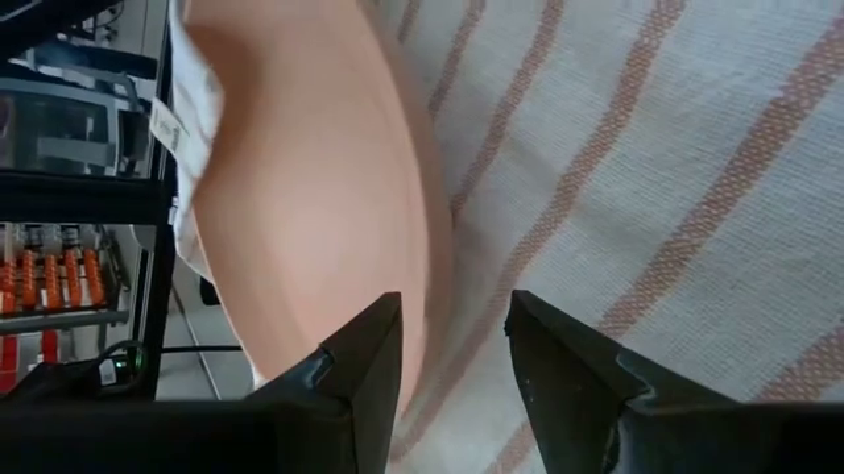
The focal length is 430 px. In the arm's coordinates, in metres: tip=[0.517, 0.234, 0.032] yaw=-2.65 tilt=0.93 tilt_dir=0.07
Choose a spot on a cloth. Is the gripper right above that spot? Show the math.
Cloth: at (633, 158)
Going straight down, the gripper lands at: (535, 294)
Error right in the picture ~ 0.027 m
Error up in the picture ~ 0.038 m
Picture right, in the arm's axes = (cos(yaw), sin(yaw)) = (cos(-2.65), sin(-2.65)) = (-0.882, -0.472)
Picture up, in the arm's axes = (-sin(yaw), cos(yaw)) = (0.472, -0.882)
Move = error right * picture right + error up * picture up = 0.027 * (-0.882, -0.472) + 0.038 * (0.472, -0.882) = (-0.006, -0.046) m
Goal = tip + move = (0.517, 0.234) + (-0.006, -0.046) = (0.511, 0.188) m
Length of the move = sqrt((-0.006)**2 + (-0.046)**2) = 0.046 m
Lined up (within 0.02 m)? 0.046 >= 0.02, so no
